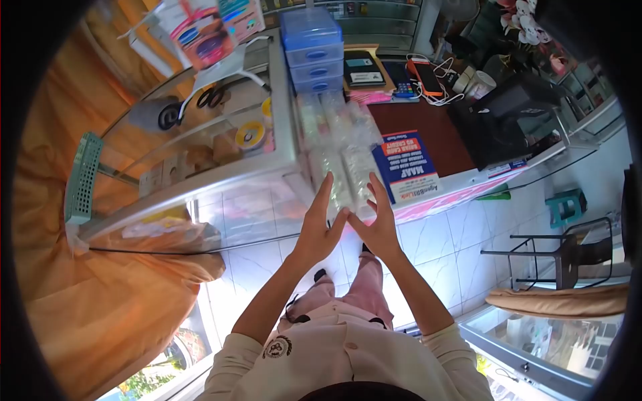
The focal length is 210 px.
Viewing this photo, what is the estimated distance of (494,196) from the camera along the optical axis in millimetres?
1156

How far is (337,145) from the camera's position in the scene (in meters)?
0.479

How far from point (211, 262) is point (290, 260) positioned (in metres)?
1.190

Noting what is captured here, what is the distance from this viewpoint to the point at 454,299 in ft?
3.709

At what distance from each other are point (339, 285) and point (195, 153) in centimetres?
105.0

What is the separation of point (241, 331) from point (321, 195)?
11.49 inches

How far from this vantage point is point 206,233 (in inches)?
47.05

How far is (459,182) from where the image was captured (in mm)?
485

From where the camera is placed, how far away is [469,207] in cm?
121.2

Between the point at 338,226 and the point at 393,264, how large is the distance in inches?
4.47

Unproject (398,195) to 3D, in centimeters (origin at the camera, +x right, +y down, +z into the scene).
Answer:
(18.5, -5.5, 49.4)

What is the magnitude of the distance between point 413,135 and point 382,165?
0.149 metres

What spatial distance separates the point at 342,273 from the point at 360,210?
83.6cm

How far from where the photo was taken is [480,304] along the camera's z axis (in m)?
1.047

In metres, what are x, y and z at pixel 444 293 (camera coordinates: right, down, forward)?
(0.813, 0.523, 1.152)

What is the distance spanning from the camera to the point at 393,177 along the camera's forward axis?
1.659 feet

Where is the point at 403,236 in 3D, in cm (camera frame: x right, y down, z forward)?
(50.4, 12.6, 125.3)

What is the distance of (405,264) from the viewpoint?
1.067 feet
